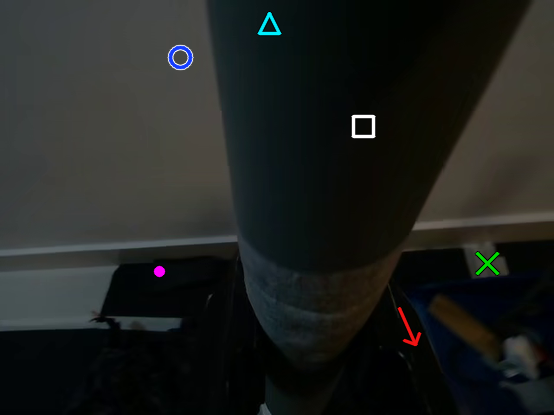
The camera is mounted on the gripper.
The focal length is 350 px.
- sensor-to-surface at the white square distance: 4.4 centimeters.
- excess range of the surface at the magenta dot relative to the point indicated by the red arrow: 74.6 centimeters.
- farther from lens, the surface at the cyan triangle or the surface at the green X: The surface at the green X.
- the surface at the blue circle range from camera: 39.3 centimeters.
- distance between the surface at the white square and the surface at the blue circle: 40.1 centimeters.
